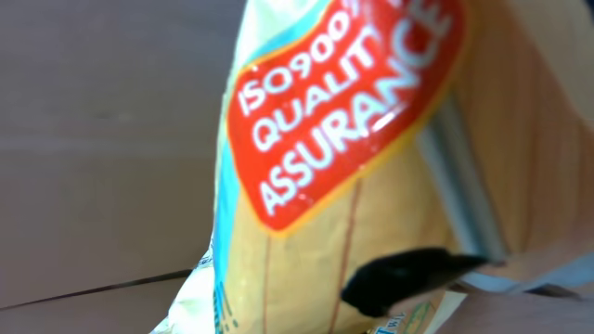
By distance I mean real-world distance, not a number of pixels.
Can you measure the spot at x=60, y=236 to the spot at x=98, y=135?
approximately 20.1 cm
In this picture, how far from the camera is the spot at x=98, y=135?
approximately 23.7 cm
What's the length of the vector from the spot at x=218, y=89 to the spot at x=149, y=112?
approximately 5.6 cm
Quick one: depth of the spot at x=200, y=240?
approximately 51.2 cm
Which is closer: the spot at x=60, y=236, the spot at x=218, y=89?
the spot at x=218, y=89
Need depth of the spot at x=66, y=98 from the camera.
approximately 19.9 cm
How far is the spot at x=25, y=153 located from the spot at x=66, y=98?
approximately 7.0 cm
